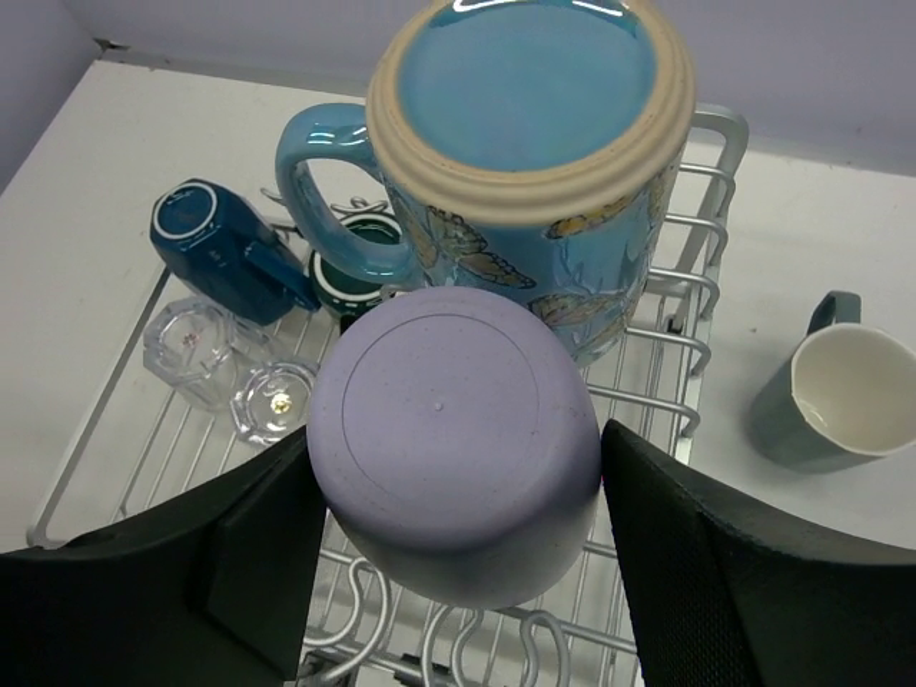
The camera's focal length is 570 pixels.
- Supposing the image were spun a quarter turn four times, would the grey-green mug at (830, 392) lie to the left or right of the upturned lavender tumbler?
- Right.
- When handing tools across in bottom-to-top image order, which of the light-blue butterfly mug at (528, 115) or the upturned lavender tumbler passes over first?
- The upturned lavender tumbler.
- If the camera may only move in a straight line, which of the grey-green mug at (830, 392) or the light-blue butterfly mug at (528, 115) is the shorter trip to bump?
- The light-blue butterfly mug.
- If the grey-green mug at (830, 392) is handed over to where the upturned lavender tumbler sits, which way does it travel in the image, left or right?
- Left.
- Were the two exactly the same model, which would appear bigger in this gripper's view, the upturned lavender tumbler or the grey-green mug at (830, 392)?
- The upturned lavender tumbler.
